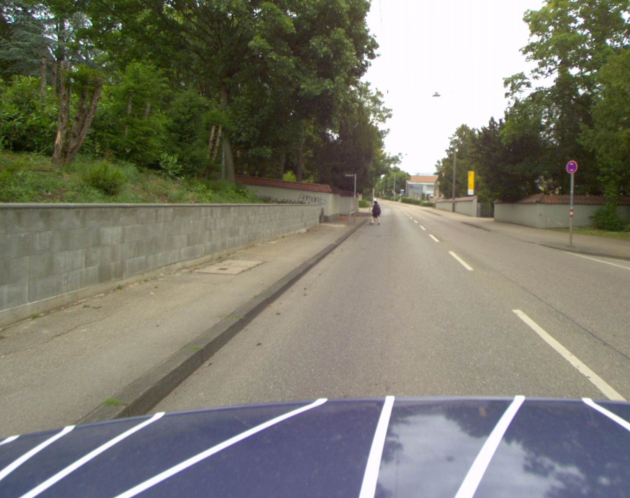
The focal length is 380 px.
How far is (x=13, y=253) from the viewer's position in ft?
15.5

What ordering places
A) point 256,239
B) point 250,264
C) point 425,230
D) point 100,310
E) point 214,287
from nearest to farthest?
point 100,310
point 214,287
point 250,264
point 256,239
point 425,230

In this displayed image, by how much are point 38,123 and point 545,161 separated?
2487 centimetres

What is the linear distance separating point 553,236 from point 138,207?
16.6 m

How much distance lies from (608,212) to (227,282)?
20667mm

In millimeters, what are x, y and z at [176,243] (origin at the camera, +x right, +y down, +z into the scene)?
(-2385, -139, 7658)

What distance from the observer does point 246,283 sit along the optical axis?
7420 mm

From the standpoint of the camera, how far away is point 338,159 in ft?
80.0

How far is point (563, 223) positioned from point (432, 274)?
1651cm

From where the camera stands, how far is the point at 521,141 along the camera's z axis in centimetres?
2102

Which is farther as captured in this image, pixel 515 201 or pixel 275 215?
pixel 515 201

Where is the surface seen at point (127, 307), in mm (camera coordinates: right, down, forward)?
(-2418, 740, 5959)

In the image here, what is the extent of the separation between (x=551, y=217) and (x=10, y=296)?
22483 millimetres

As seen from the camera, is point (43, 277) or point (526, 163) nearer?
point (43, 277)

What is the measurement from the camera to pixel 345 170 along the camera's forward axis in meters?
24.5

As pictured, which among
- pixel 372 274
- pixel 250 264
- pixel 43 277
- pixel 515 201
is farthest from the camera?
pixel 515 201

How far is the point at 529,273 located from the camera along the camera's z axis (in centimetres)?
781

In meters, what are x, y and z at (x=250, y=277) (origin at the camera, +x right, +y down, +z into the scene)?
(-1.13, 0.52, 7.97)

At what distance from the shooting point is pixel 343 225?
22.1 metres

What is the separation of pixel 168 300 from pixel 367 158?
21.1 m

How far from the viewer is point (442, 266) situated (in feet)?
29.7

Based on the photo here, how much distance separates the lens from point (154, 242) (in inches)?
275
